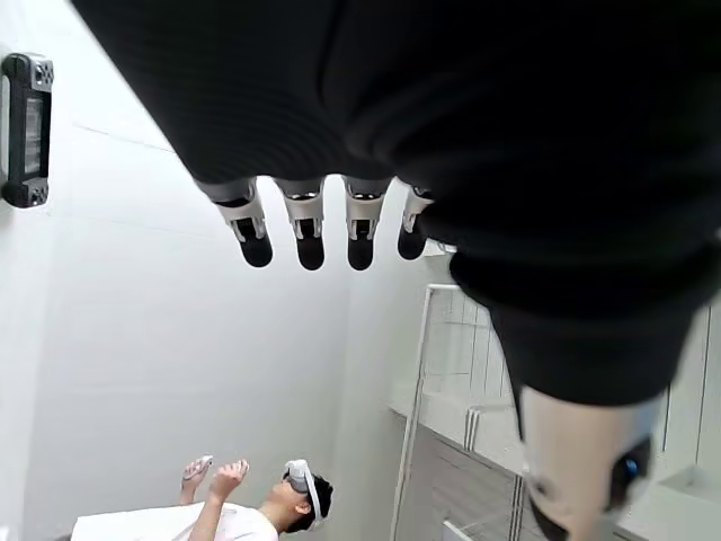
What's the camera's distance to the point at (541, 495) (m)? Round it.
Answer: 0.09m.
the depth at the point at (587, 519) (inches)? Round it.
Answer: 3in.
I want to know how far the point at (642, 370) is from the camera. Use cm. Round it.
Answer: 6cm.
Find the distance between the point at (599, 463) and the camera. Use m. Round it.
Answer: 0.07m.
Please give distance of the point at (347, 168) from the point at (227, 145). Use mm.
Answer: 30mm.
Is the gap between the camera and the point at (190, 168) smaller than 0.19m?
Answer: Yes.
